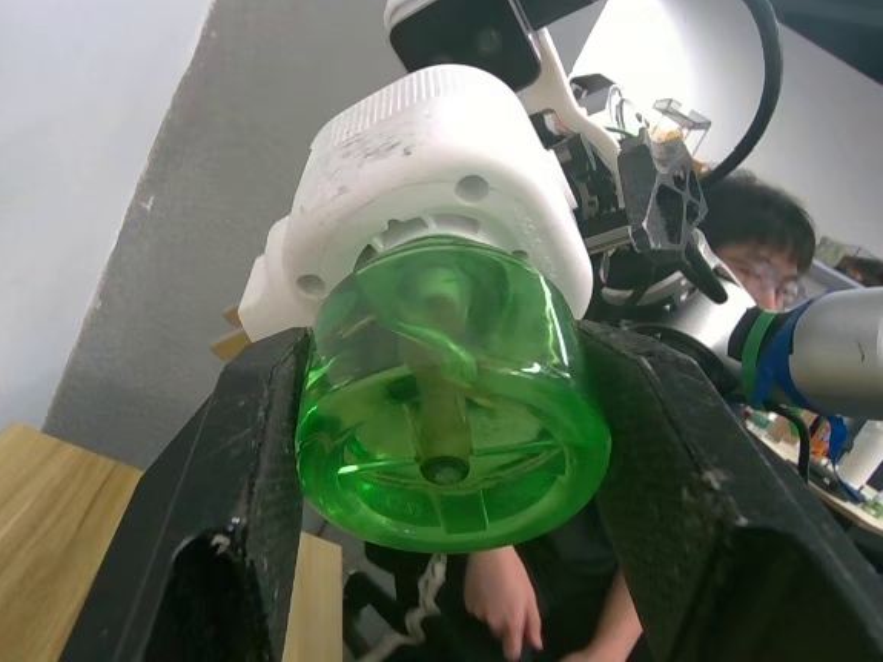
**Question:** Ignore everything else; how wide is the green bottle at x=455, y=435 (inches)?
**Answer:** 1.4 in

